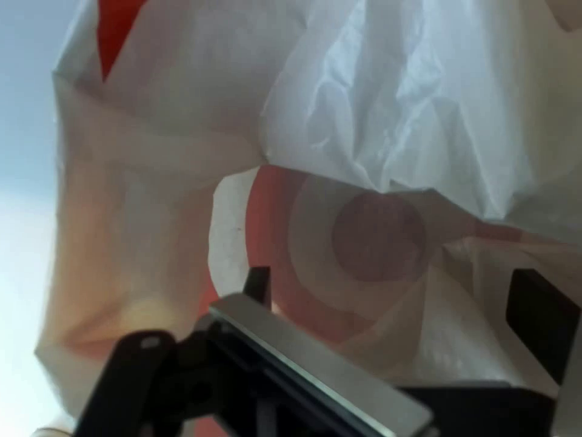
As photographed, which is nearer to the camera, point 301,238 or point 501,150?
point 501,150

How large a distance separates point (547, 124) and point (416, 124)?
0.126 feet

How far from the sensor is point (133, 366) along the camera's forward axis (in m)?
0.093

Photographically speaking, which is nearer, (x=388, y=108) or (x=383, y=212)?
(x=388, y=108)

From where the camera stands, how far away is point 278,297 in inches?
9.20

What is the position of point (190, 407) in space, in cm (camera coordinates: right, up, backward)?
(-2.4, -4.6, -11.0)

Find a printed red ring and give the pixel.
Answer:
(266,230)

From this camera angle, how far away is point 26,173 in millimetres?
238

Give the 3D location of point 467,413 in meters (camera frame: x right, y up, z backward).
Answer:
(0.034, -0.037, -0.083)

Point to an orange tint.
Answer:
(144, 315)

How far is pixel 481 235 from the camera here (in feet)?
0.668

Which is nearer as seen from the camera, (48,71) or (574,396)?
(574,396)

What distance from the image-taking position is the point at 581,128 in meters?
0.132

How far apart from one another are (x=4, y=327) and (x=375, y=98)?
0.871 ft

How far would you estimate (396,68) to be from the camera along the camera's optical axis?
0.481 feet

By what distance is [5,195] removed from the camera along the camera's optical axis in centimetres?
24.6

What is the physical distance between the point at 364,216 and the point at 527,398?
0.428ft

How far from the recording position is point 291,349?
0.093 m
